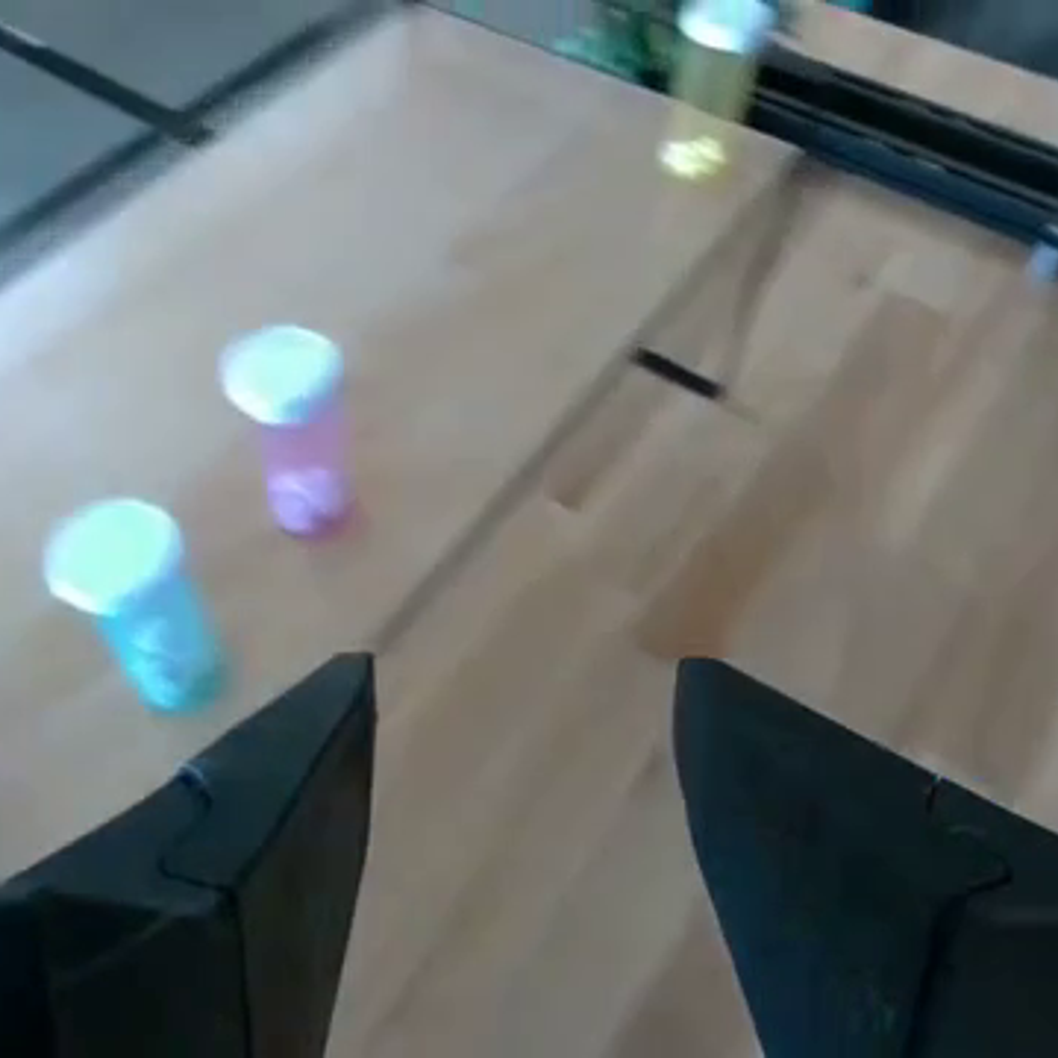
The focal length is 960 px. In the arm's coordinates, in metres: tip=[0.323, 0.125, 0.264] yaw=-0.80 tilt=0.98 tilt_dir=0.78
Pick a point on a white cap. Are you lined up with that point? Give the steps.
White cap: at (283, 362)
Going straight down, the gripper lands at: (494, 1054)
Gap right in the image ~ -0.055 m
Gap up in the image ~ 0.127 m
Image right, in the arm's axes = (cos(yaw), sin(yaw)) = (cos(-0.80), sin(-0.80)) = (0.697, -0.717)
Image up, in the arm's axes = (-sin(yaw), cos(yaw)) = (0.717, 0.697)
Move = gap right * image right + gap up * image up = -0.055 * (0.697, -0.717) + 0.127 * (0.717, 0.697) = (0.053, 0.128) m
Target = tip + move = (0.323, 0.125) + (0.053, 0.128) = (0.376, 0.253) m
Distance to move = sqrt(0.053**2 + 0.128**2) = 0.139 m
Lined up (within 0.02 m)? 0.139 >= 0.02, so no
